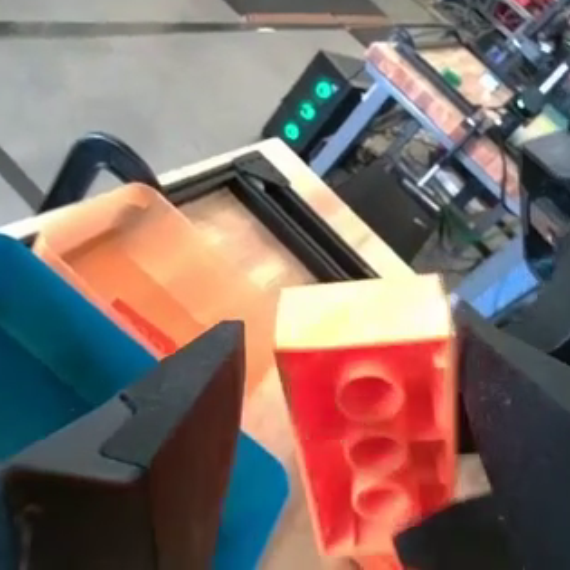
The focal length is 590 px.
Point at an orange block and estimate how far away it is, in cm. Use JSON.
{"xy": [364, 332], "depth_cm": 10.8}
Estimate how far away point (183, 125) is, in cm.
258.4
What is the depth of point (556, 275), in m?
0.163
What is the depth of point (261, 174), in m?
0.720
